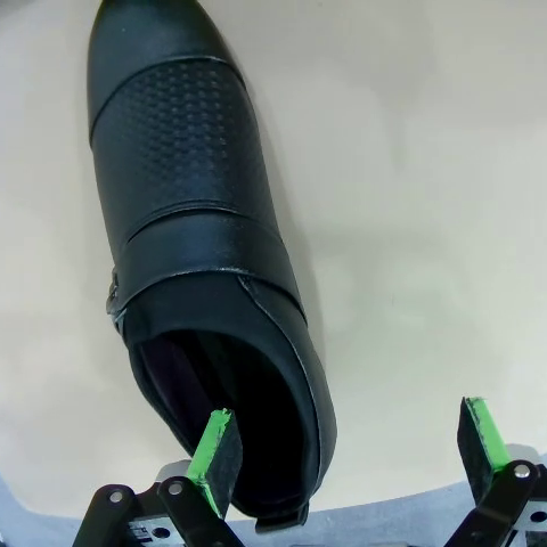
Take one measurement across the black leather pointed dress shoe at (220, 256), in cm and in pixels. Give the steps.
Real span ≈ 6.7 cm
Edge pixels: (113, 285), (281, 240)
Apparent span = √((281 - 113)² + (285 - 240)²) = 174 px
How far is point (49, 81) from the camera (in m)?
0.189
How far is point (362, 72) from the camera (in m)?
0.194
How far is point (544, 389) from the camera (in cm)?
25.7
